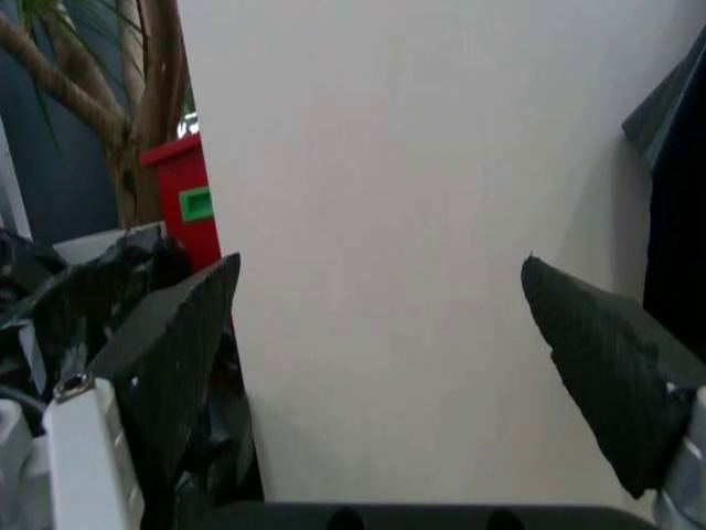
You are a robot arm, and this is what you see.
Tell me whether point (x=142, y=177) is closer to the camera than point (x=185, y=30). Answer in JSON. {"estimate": false}
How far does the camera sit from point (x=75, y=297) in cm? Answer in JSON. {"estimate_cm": 42.5}
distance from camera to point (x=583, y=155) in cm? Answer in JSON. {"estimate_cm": 39.4}
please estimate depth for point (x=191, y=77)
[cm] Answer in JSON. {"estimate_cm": 43.4}
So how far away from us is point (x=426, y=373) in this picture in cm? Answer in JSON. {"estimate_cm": 45.1}
